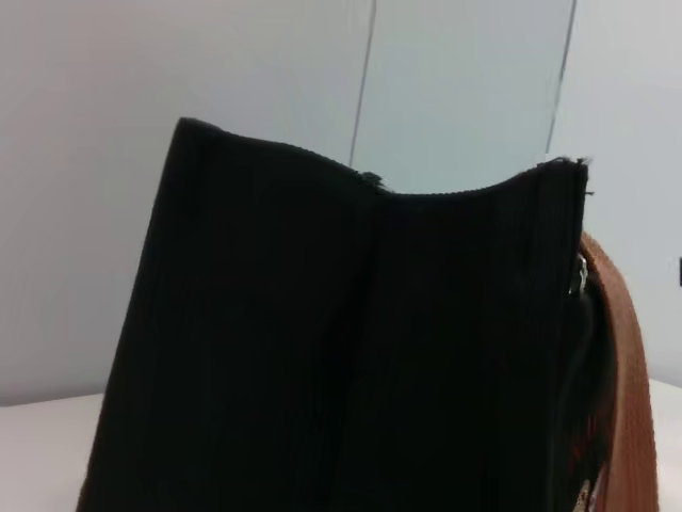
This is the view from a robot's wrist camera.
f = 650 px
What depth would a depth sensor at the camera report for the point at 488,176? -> The distance from the camera to the point at 488,176 comes out to 850 mm.
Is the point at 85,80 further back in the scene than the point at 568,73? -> no
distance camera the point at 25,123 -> Looking through the camera, the point at 25,123 is about 439 mm away.
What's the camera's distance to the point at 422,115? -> The picture puts the point at 422,115 at a depth of 722 mm.
